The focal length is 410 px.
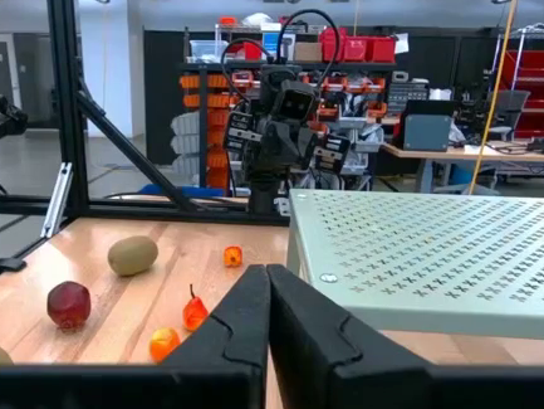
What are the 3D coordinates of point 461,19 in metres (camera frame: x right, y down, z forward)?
(2.114, -2.079, 4.856)

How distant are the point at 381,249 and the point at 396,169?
3.032 metres

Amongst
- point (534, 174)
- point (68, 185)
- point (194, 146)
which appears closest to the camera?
point (68, 185)

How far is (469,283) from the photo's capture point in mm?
233

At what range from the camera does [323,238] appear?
289 mm

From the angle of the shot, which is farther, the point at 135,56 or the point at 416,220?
the point at 135,56

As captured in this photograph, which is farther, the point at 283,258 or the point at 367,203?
the point at 283,258

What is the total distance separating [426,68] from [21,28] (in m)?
4.558

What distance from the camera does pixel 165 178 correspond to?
0.752 metres

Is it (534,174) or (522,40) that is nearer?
(534,174)

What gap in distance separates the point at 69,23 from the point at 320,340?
0.771 m

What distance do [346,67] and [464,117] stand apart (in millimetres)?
1603

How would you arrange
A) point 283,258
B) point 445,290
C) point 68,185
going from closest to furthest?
point 445,290 < point 283,258 < point 68,185

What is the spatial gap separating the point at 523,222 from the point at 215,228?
50.3 centimetres

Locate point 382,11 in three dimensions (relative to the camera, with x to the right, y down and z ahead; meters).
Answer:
(1.249, -2.205, 4.849)

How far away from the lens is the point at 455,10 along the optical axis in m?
4.843

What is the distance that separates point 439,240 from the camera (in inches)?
11.60

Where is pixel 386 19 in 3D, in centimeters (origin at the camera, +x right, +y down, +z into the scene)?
(129.4, -212.2, 486.3)

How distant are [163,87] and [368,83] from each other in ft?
8.513

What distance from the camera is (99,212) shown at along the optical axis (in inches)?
30.06

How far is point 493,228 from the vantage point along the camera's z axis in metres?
0.328

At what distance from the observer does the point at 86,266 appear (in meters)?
0.555

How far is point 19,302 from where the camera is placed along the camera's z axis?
451 mm
